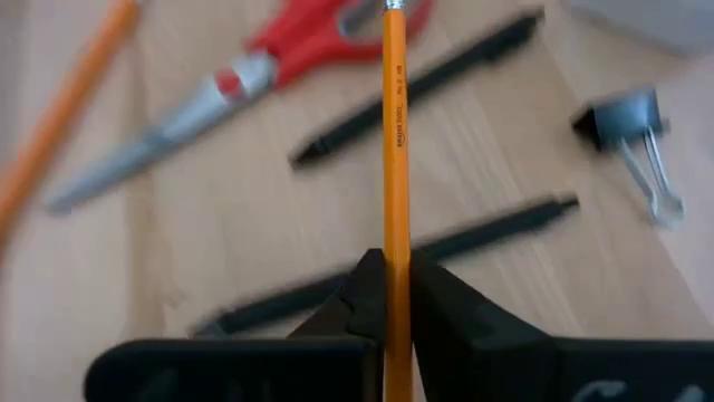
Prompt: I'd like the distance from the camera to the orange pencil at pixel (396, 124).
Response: 10.5 centimeters.

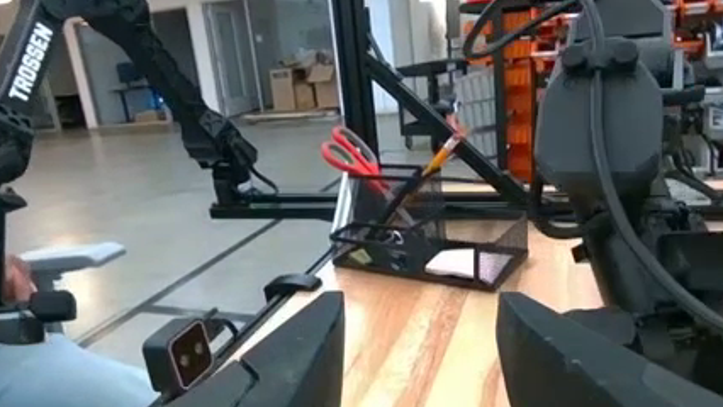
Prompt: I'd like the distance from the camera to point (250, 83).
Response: 515.1 centimeters.

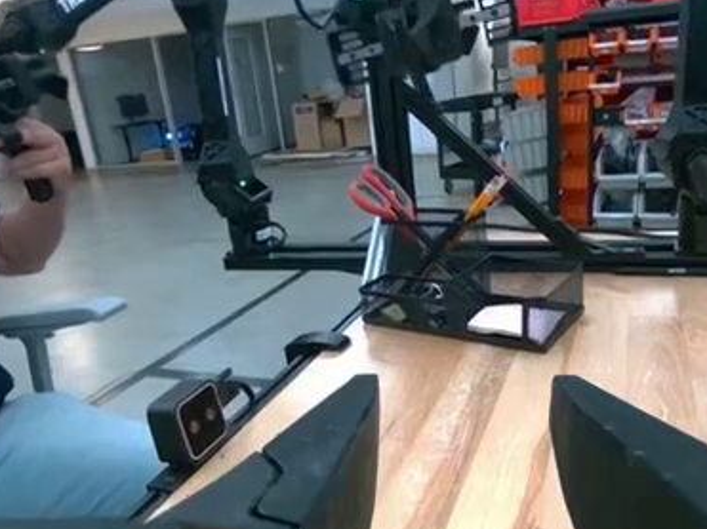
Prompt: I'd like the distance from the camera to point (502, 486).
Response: 36.8 centimeters.

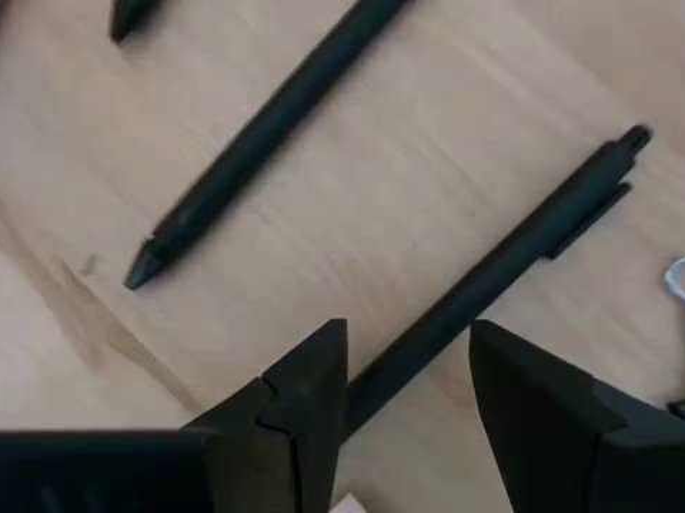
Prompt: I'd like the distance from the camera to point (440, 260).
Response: 12.6 centimeters.

